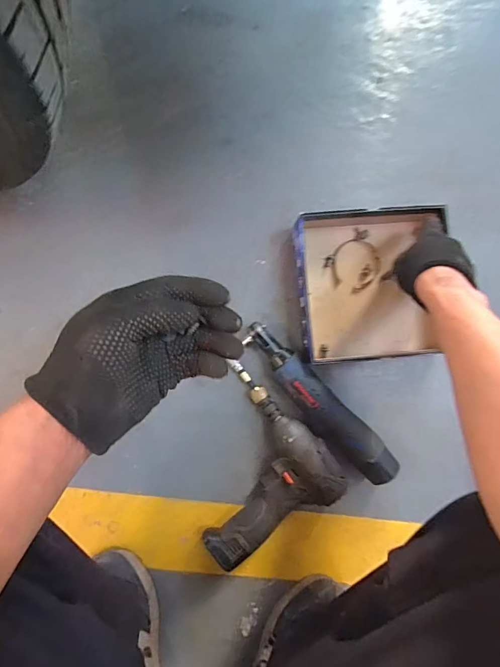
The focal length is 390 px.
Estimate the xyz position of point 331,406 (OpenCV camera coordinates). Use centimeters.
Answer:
(11.2, 10.0, 53.8)

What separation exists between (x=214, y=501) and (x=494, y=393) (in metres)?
0.404

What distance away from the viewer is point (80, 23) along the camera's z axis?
22.22 inches

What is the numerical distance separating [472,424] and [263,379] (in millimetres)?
290

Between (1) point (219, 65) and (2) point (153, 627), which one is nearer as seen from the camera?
(2) point (153, 627)

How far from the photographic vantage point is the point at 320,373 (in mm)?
556

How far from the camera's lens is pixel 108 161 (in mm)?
577

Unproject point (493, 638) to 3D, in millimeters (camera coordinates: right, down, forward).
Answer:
(154, 193, 248)

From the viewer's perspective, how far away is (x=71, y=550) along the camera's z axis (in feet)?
1.442

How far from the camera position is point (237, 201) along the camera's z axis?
1.902ft

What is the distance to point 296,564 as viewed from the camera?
57.0cm

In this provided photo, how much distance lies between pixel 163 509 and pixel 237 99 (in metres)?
0.605

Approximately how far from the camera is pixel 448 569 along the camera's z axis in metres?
0.278

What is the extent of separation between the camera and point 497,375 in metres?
0.299

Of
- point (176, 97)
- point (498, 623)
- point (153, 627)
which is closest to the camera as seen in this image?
point (498, 623)

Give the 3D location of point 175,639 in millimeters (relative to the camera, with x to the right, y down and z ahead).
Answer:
(-100, 411, 527)

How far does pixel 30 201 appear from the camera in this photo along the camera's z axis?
565 millimetres

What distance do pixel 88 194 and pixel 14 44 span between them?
1.119 feet

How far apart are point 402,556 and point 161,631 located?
396 millimetres

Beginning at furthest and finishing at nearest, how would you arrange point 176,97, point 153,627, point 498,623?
point 176,97 → point 153,627 → point 498,623

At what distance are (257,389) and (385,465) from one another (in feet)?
0.651

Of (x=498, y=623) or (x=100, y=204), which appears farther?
(x=100, y=204)
